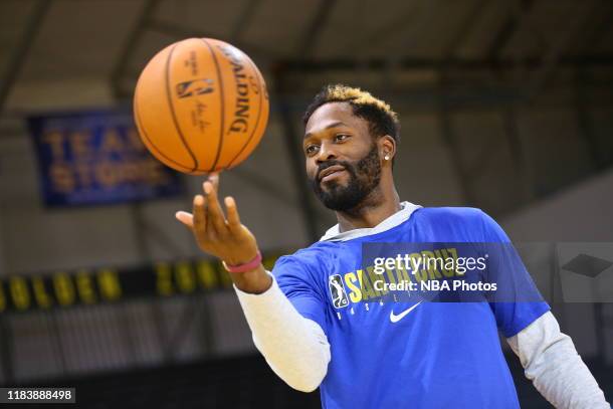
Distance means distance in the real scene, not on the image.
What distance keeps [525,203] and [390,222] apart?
35.8 ft

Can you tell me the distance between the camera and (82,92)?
1307cm

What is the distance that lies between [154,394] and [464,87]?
7328mm

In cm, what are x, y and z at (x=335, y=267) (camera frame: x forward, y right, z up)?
(240, 8, -18)

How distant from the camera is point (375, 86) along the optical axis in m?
14.4

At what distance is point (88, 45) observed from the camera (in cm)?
1256

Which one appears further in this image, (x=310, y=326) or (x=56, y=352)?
(x=56, y=352)

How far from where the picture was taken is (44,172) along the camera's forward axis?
1177 centimetres

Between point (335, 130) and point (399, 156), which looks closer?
point (335, 130)

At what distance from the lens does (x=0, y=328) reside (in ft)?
37.4

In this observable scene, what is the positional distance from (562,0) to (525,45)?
1.02m

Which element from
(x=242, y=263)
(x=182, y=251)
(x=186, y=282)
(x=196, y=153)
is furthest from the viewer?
(x=182, y=251)

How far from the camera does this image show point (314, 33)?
13.5m

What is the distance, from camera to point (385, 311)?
2.27 metres

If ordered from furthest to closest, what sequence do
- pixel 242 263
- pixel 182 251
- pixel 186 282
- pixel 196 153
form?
pixel 182 251
pixel 186 282
pixel 196 153
pixel 242 263

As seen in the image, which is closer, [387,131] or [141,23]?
[387,131]

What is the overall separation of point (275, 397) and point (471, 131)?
258 inches

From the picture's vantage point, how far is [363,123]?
8.55 feet

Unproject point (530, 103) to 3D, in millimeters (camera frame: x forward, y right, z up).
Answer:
(13054, 3383, 1536)

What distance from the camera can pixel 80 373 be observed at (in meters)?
11.6

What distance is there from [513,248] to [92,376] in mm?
8801

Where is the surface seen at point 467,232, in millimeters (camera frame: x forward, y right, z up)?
(2443, 457, -80)

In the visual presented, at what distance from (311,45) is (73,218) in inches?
180
